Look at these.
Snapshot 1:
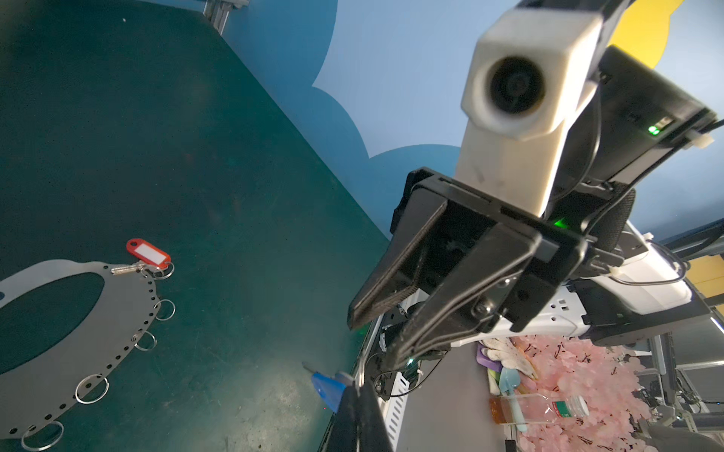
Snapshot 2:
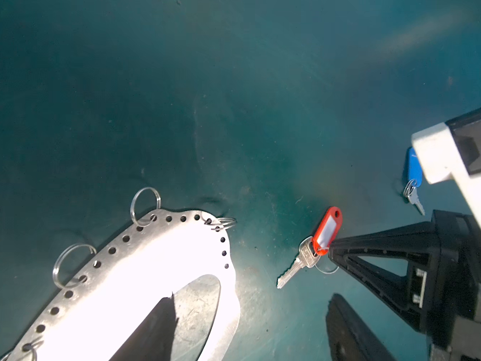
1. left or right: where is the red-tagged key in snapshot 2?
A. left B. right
B
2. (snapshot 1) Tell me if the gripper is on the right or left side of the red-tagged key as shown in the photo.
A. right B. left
A
